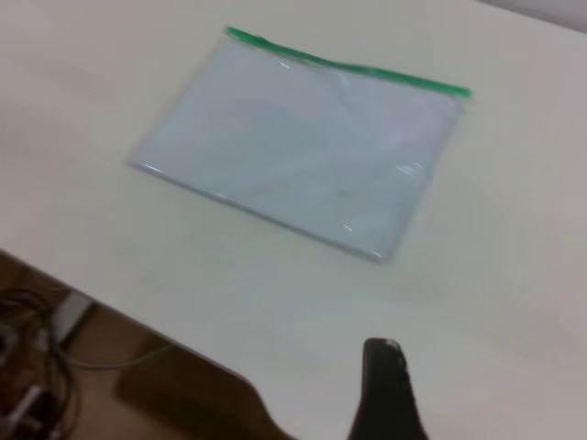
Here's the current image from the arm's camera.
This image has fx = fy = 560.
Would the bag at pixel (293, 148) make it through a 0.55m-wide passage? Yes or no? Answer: yes
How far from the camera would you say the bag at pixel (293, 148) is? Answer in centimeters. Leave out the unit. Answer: 62.3
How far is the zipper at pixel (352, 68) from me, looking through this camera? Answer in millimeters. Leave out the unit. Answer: 674
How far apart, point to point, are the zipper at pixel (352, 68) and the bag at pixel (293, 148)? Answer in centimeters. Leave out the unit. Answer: 13.5
